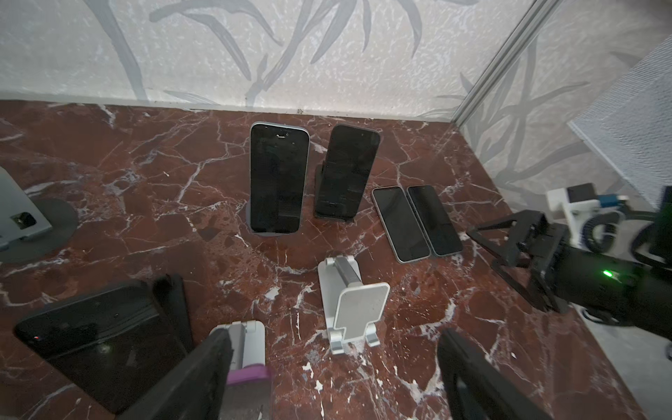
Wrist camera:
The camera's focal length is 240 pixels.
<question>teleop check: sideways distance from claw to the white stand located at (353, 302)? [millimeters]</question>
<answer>right by 24 millimeters</answer>
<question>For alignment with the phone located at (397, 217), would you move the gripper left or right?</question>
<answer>right</answer>
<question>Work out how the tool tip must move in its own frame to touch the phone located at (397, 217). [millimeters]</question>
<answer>right by 125 millimeters, down by 128 millimeters, forward by 333 millimeters</answer>
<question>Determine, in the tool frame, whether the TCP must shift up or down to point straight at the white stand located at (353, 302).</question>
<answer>down</answer>
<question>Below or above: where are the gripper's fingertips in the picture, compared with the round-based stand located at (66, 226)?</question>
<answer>below</answer>
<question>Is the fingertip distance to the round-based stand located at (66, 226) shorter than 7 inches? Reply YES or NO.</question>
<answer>NO</answer>
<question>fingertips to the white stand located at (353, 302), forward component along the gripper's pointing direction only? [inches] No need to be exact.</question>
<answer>6 inches</answer>
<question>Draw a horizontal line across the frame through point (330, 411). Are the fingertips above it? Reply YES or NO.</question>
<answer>YES</answer>
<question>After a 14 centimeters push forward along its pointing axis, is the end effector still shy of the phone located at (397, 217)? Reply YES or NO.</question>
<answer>YES</answer>
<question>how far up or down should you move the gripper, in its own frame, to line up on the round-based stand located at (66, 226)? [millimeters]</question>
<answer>down by 73 millimeters</answer>
